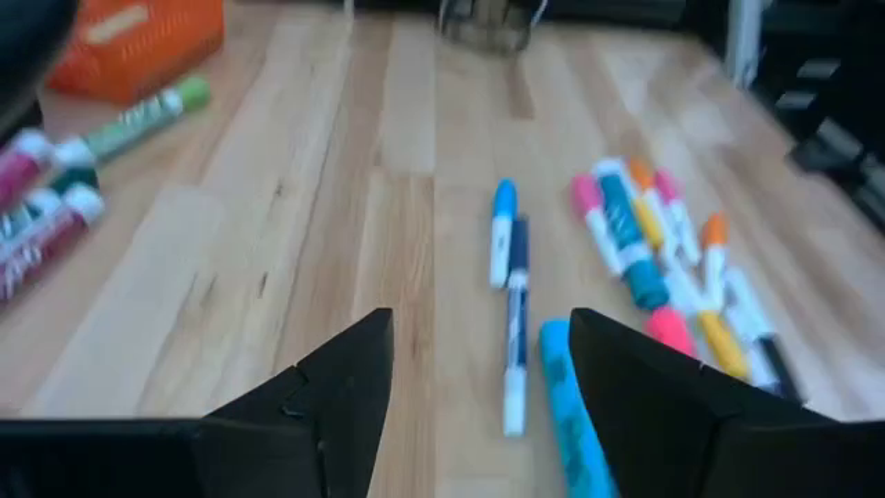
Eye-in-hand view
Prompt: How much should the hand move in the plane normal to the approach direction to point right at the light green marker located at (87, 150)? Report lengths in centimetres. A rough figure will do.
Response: It's 24cm left and 2cm up.

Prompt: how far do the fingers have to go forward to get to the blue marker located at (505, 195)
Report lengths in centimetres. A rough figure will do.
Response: Looks like 19cm.

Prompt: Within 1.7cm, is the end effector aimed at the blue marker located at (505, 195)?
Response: no

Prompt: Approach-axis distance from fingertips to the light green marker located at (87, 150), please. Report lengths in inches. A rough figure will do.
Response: The light green marker located at (87, 150): 7in.

